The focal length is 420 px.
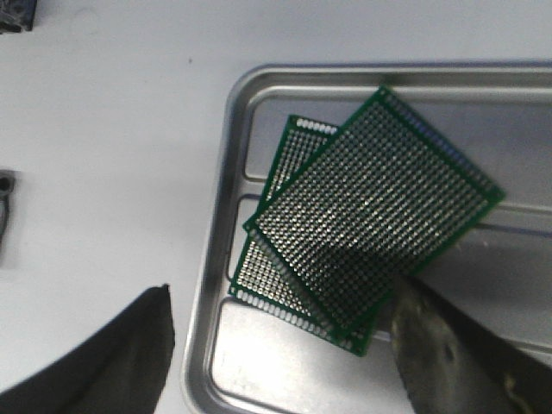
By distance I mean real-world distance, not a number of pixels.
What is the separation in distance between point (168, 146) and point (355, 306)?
11.1 centimetres

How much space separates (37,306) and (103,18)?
0.497ft

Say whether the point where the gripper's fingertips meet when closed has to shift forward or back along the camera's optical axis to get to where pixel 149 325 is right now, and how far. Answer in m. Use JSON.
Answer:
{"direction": "back", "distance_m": 0.027}

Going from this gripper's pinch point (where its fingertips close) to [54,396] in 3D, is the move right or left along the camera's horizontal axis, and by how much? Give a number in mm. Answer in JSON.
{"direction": "left", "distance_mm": 35}

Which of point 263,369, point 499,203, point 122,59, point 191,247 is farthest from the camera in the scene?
point 122,59

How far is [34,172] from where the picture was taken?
0.745ft

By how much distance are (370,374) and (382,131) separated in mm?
89

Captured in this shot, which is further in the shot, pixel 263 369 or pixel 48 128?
pixel 48 128

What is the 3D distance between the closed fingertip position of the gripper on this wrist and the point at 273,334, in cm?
5.5

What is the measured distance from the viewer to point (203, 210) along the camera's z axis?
188mm

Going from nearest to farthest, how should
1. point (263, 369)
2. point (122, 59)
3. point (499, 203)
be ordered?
1. point (499, 203)
2. point (263, 369)
3. point (122, 59)

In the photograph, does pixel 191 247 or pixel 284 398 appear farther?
pixel 191 247

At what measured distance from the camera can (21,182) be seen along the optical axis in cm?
23.0

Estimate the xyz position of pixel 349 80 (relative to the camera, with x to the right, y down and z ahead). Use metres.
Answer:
(0.028, -0.046, 0.166)

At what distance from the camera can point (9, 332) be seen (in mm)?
220

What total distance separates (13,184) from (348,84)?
18.7 centimetres

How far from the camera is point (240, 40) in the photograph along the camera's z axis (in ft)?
0.625

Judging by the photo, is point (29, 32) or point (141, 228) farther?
point (29, 32)

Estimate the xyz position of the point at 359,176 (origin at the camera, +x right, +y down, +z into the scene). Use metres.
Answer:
(0.031, -0.008, 0.162)

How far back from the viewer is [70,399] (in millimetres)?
66

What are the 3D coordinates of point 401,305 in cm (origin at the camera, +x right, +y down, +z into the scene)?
(2.8, 2.5, 9.8)

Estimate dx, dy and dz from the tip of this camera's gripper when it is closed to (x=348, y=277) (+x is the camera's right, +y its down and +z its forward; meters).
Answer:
(0.025, -0.002, 0.041)

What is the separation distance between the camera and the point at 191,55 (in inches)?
7.86

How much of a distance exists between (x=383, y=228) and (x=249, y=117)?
7.3cm

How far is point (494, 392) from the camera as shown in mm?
65

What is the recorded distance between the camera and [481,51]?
0.153 meters

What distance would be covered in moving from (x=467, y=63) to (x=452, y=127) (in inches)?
0.91
